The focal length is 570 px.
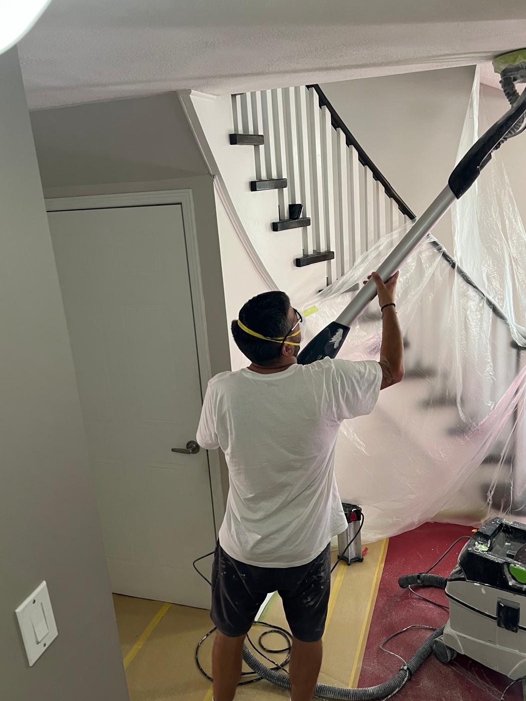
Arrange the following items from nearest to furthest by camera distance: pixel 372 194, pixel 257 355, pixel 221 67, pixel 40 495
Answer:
1. pixel 40 495
2. pixel 221 67
3. pixel 257 355
4. pixel 372 194

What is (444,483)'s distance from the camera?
9.49 ft

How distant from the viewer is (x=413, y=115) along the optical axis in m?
3.63

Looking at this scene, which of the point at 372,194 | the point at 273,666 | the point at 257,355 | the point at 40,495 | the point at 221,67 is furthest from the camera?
the point at 372,194

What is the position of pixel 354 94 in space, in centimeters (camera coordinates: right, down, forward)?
(60, -167, 370)

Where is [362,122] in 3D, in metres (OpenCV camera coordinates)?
(0.66, -1.52, 3.76)

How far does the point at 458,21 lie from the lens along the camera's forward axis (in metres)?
1.02

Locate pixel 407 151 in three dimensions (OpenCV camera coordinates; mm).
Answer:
(945, -1304, 3707)

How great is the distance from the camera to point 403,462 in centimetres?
293

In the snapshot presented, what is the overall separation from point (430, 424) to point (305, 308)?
0.91 m

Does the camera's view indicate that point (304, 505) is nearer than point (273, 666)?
Yes

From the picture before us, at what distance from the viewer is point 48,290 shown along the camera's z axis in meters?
1.01

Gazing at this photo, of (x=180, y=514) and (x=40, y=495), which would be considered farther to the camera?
(x=180, y=514)

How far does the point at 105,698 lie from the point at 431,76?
3.66 m

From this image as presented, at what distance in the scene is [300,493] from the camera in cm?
172

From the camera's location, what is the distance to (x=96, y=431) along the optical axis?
2679mm

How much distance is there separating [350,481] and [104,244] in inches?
66.4

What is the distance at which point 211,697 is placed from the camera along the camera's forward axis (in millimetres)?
2188

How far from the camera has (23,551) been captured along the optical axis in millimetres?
974

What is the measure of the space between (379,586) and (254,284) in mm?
1559

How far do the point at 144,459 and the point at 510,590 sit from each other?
5.16ft

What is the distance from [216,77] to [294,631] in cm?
172

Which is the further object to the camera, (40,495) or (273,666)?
(273,666)
